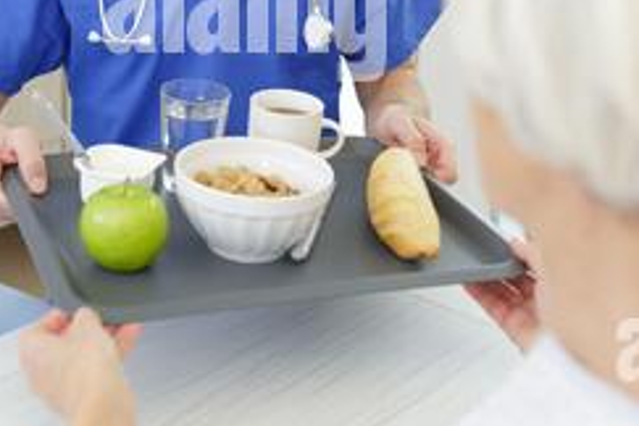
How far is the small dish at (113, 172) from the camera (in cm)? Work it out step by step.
Edges: (78, 174), (164, 158)
Real size ≈ 9.4 cm
Size in pixels = sqrt((164 - 78)^2 + (174 - 158)^2) = 87 px
Focal length ≈ 1200 px
Distance = focal length * real size / size in pixels = 1200 * 9.4 / 87 = 129.7 cm
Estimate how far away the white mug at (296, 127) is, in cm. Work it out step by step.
Edges: (249, 106), (344, 134)
Real size ≈ 11.6 cm
Size in pixels = sqrt((344 - 249)^2 + (134 - 106)^2) = 99 px
Distance = focal length * real size / size in pixels = 1200 * 11.6 / 99 = 140.6 cm
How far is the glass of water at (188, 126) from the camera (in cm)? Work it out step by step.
Edges: (169, 81), (169, 192)
Real size ≈ 12.5 cm
Size in pixels = 192 - 81 = 111 px
Distance = focal length * real size / size in pixels = 1200 * 12.5 / 111 = 135.1 cm
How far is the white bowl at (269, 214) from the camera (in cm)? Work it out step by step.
Edges: (173, 188), (334, 188)
Real size ≈ 15.2 cm
Size in pixels = 334 - 173 = 161 px
Distance = focal length * real size / size in pixels = 1200 * 15.2 / 161 = 113.3 cm
